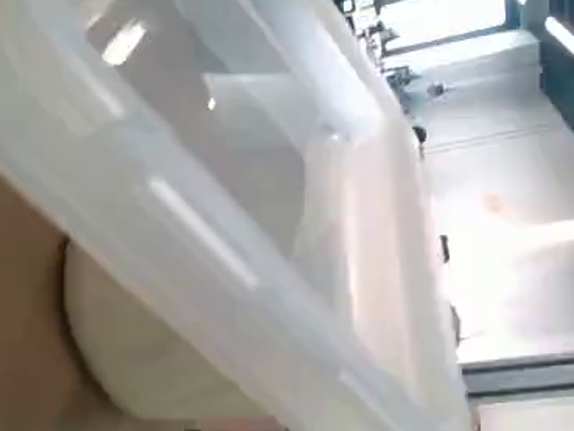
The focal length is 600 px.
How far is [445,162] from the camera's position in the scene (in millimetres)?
6127

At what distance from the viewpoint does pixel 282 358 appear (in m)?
0.114

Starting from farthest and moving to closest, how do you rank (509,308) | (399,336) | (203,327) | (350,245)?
(509,308)
(350,245)
(399,336)
(203,327)

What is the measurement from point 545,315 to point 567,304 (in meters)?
0.194

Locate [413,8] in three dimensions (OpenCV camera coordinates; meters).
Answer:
(1.316, -2.152, 6.524)

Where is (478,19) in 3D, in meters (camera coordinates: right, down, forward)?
(1.952, -1.990, 6.358)

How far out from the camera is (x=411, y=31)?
6547mm

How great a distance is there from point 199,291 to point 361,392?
0.038 meters

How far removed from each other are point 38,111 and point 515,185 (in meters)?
5.955

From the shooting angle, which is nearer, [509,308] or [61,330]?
[61,330]

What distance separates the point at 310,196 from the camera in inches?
10.41

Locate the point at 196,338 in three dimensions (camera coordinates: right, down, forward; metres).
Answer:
(-0.018, 0.025, 0.121)

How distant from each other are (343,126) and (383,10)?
6.714 metres

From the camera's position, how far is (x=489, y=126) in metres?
6.328

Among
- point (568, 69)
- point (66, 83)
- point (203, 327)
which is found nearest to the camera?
point (66, 83)

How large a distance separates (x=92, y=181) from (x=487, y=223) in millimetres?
5578

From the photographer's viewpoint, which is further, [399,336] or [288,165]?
[288,165]

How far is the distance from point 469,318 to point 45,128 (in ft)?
15.912

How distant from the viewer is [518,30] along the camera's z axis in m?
6.273

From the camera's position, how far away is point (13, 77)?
0.098 metres

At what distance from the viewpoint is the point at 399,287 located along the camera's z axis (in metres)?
0.220

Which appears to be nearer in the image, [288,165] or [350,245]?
[350,245]

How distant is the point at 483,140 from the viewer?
20.555 feet
